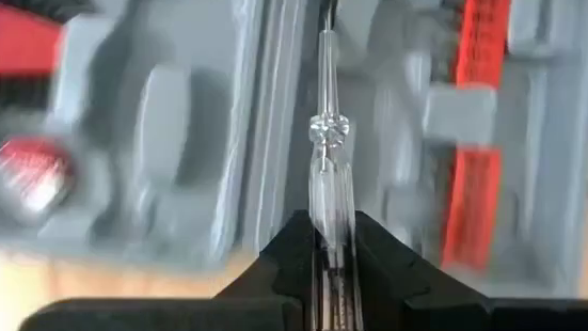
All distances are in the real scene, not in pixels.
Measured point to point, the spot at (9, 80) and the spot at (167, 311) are 16 centimetres apart.
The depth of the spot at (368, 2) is 14 centimetres.
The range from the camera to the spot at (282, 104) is 14 centimetres.
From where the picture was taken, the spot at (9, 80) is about 15 centimetres away.
